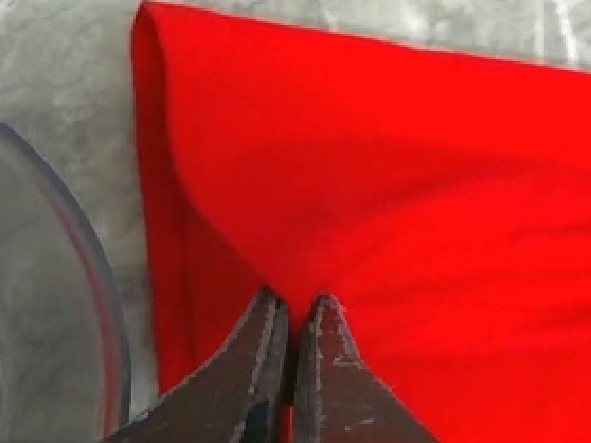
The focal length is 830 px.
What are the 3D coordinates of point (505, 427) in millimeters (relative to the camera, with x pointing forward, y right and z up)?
(249, 64, -62)

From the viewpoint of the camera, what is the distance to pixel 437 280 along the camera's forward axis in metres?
0.220

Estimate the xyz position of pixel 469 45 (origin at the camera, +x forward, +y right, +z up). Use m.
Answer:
(0.268, 0.057, 0.058)

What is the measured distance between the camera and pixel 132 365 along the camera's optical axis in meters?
0.206

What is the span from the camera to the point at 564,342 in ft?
0.822

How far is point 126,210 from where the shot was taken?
0.207m

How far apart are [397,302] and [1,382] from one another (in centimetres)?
9.9

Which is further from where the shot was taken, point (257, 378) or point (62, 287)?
point (62, 287)

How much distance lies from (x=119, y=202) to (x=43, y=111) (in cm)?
2.8

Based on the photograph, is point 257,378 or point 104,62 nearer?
point 257,378

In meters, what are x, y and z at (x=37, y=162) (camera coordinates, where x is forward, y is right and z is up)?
(0.195, -0.060, 0.014)

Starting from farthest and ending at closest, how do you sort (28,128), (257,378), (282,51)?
1. (282,51)
2. (28,128)
3. (257,378)

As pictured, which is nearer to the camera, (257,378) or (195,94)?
(257,378)

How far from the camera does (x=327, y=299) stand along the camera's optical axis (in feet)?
0.456

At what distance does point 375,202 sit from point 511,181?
1.79 inches

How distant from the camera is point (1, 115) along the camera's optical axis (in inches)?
7.58

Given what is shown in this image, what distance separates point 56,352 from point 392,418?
127 mm

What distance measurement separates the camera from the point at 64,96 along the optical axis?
20.0 cm

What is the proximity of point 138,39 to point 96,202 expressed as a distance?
4.2 centimetres

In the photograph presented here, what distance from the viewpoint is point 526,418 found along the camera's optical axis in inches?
9.87

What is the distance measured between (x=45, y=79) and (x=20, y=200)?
2.9 cm

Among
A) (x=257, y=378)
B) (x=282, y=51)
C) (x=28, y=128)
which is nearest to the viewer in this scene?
(x=257, y=378)

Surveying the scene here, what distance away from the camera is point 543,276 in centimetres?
23.8
